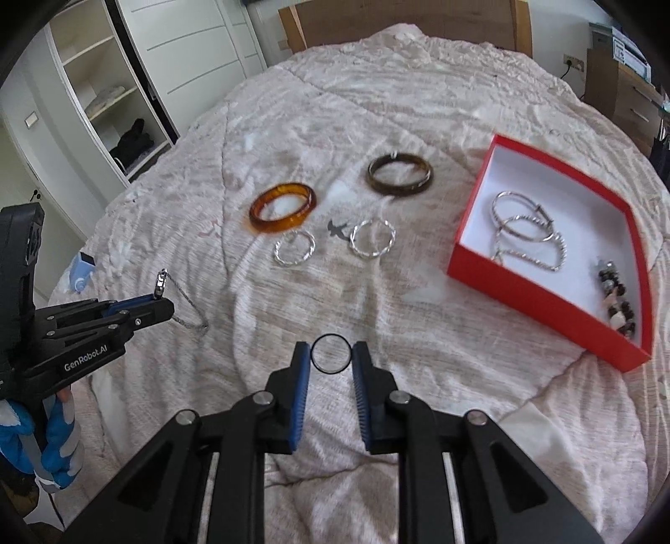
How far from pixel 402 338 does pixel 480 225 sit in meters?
0.128

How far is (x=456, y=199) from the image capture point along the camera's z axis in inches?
8.64

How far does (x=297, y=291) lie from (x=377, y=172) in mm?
163

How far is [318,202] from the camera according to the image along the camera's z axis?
10.21 inches

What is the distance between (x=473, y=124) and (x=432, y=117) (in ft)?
0.231

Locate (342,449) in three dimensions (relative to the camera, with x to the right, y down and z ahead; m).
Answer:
(0.007, 0.102, 0.133)

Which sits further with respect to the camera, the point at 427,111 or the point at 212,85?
the point at 212,85

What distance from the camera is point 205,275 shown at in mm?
246

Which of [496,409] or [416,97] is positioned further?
[416,97]

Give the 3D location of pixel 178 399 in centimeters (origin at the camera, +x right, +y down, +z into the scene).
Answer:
(-13.9, 10.6, 18.5)

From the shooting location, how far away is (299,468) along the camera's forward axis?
5.30 inches

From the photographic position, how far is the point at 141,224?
35.1 cm

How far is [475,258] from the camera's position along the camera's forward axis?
0.486ft

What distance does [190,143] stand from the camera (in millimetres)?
610

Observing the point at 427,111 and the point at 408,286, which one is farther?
the point at 427,111

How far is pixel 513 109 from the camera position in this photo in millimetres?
349

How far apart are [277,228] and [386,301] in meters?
0.134
